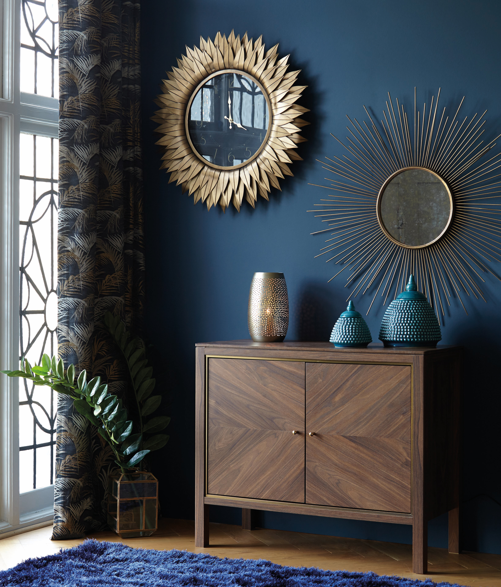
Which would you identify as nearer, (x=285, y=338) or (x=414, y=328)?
(x=414, y=328)

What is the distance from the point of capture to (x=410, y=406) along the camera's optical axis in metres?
2.56

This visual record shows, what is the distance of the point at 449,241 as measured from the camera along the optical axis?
9.65ft

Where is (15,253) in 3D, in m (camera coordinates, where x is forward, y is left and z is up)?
(3.11, 1.06, 0.18)

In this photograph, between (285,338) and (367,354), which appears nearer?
(367,354)

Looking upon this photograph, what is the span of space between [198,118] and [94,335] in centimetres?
117

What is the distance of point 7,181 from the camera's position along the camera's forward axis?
3.09m

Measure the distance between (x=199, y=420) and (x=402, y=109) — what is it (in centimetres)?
161

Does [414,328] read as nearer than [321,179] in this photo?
Yes

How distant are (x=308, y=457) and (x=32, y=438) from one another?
1367 millimetres

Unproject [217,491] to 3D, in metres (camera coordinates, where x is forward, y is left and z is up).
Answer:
(2.88, 0.14, -0.83)

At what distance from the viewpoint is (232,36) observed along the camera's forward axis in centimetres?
331

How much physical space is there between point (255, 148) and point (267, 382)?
3.76 feet

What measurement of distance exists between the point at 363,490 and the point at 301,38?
2033 millimetres

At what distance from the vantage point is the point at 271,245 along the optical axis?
3291mm

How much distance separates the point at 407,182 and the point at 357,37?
71 cm

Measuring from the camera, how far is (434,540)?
9.67 ft

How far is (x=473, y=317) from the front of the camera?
2.91m

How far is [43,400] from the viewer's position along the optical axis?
331 centimetres

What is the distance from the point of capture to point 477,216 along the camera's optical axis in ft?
9.50

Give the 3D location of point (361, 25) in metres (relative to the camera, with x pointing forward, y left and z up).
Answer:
(3.11, -0.50, 1.21)
